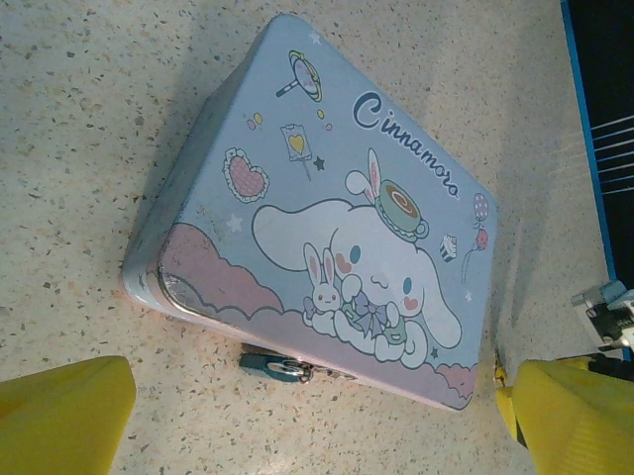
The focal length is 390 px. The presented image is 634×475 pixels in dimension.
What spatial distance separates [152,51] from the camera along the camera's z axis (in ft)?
0.650

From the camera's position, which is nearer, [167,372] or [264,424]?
[167,372]

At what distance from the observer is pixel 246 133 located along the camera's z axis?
13.9 cm

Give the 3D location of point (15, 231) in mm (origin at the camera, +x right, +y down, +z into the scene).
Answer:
(-122, -2, 154)

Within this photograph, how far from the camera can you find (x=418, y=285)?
18.5 centimetres

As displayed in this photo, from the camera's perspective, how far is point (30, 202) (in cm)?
15.8

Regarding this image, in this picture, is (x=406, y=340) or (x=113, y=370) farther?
(x=406, y=340)

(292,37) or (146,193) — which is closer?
(292,37)

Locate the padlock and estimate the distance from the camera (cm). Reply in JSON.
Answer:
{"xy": [275, 367], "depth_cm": 18.1}

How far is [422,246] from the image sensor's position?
0.191 m

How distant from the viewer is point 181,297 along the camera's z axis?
11.7 centimetres

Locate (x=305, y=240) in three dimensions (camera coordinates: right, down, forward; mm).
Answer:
(-4, 2, 149)

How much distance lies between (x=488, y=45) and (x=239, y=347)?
431mm

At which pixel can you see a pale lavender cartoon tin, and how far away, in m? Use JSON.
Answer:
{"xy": [327, 198], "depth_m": 0.158}

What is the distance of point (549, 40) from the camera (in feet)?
1.828

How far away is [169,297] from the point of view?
0.115m

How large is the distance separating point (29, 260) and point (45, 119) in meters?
0.062

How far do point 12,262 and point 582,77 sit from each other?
81.3 cm

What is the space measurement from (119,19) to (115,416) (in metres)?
0.190
